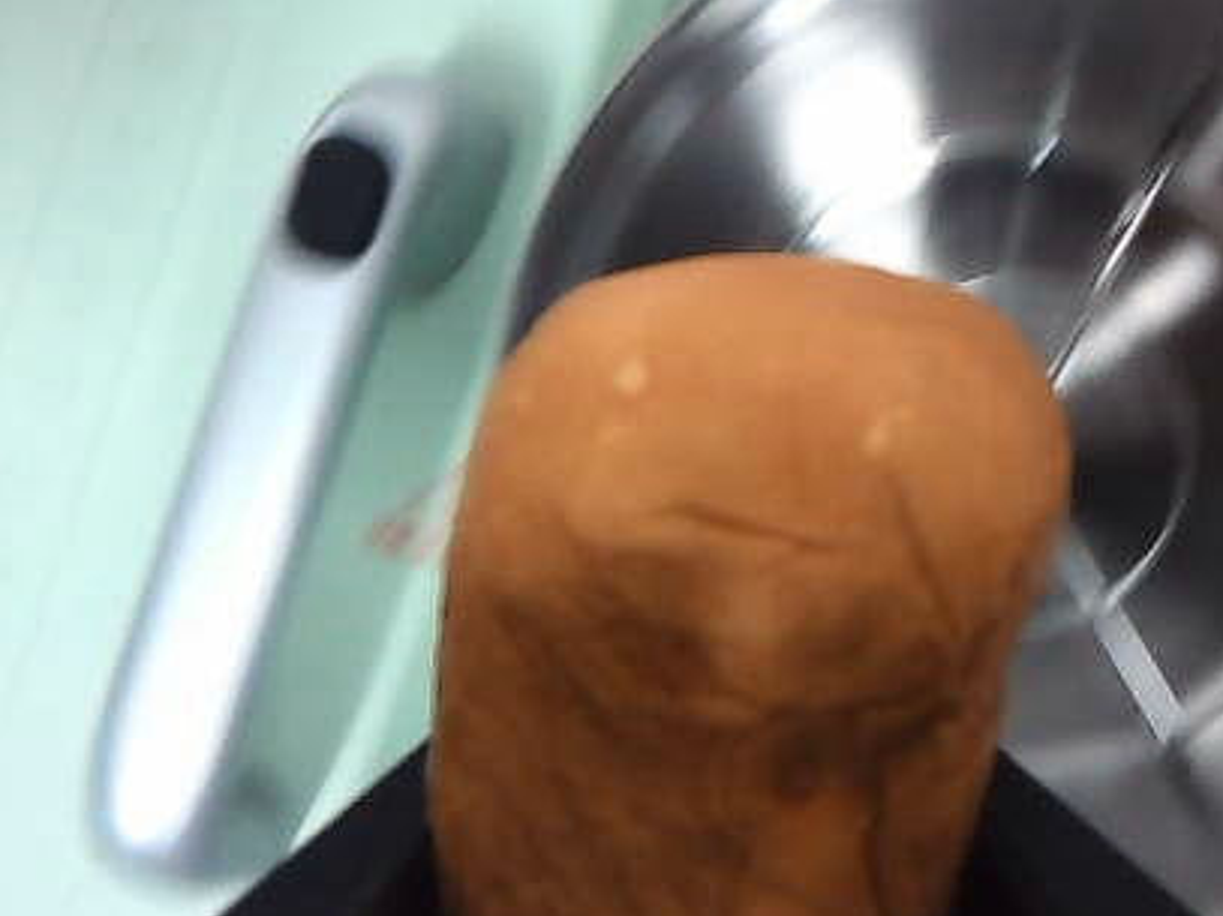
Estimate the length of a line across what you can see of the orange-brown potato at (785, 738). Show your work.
Physical size ≈ 3.9 cm
Endpoints: (443, 661), (983, 783)
Apparent size = √((983 − 443)² + (783 − 661)²) = 554 px
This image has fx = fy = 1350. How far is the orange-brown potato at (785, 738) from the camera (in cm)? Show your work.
Distance from the camera = focal length × physical size / apparent size = 1350 × 3.9 / 554 = 9.5 cm
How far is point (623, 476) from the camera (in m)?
0.087
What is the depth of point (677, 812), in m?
0.091
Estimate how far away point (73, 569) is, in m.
0.256
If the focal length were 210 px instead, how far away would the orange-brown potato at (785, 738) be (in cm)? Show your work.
Distance from the camera = focal length × physical size / apparent size = 210 × 3.9 / 554 = 1.5 cm
